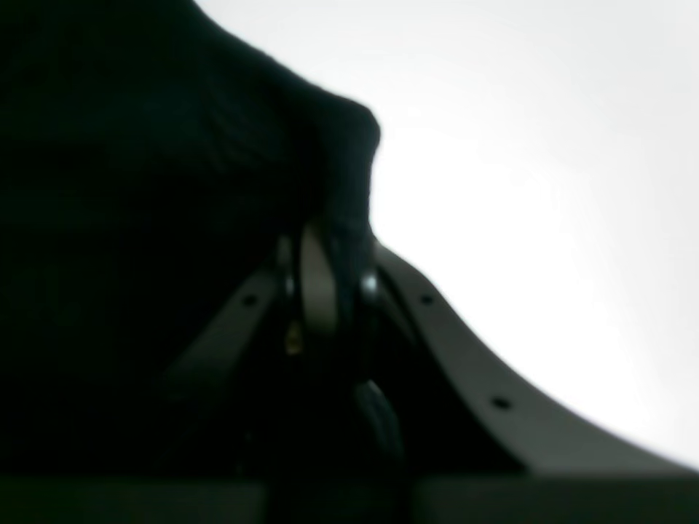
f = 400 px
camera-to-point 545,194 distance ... 16.5 cm
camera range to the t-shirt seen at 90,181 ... 13.7 cm
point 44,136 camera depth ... 13.5 cm
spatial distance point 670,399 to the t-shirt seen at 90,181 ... 22.6 cm
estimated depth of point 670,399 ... 15.1 cm
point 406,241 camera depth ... 16.5 cm
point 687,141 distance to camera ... 16.3 cm
